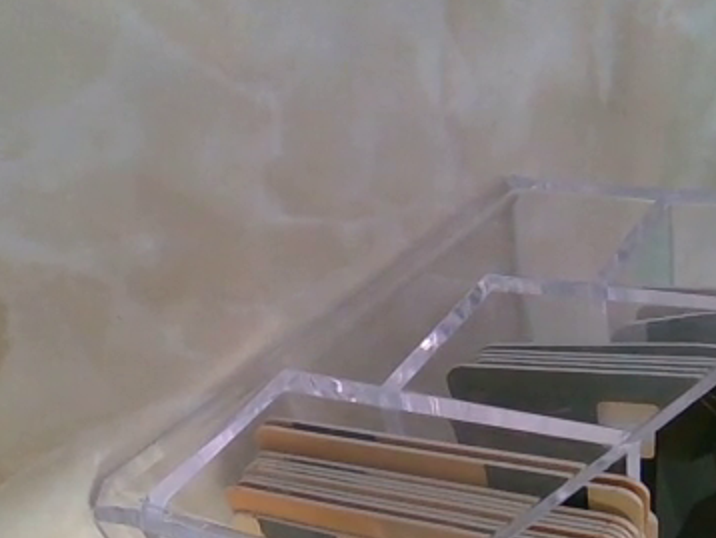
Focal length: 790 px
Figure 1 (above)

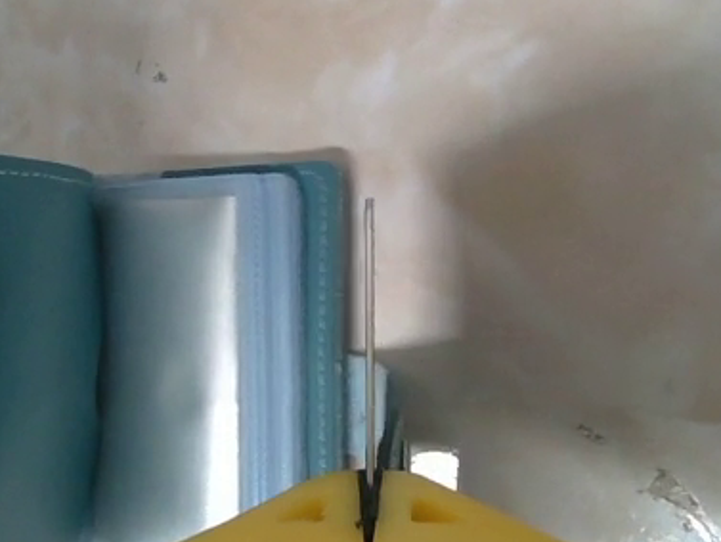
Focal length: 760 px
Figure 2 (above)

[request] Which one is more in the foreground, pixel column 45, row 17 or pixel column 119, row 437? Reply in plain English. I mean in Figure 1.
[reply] That's pixel column 45, row 17.
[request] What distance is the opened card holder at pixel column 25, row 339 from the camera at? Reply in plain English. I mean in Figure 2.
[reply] It's 0.160 m away.
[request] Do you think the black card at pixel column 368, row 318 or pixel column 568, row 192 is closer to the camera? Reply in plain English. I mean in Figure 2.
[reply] Pixel column 568, row 192, I think.
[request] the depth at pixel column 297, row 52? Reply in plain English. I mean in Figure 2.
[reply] Maybe 0.169 m.
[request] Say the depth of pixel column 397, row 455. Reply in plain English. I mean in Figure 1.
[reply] Around 0.105 m.
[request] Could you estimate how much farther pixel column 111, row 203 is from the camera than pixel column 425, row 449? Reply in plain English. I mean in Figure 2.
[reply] Pixel column 111, row 203 is farther by 0.031 m.
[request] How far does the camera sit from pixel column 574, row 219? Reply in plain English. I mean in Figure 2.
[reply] Roughly 0.134 m.
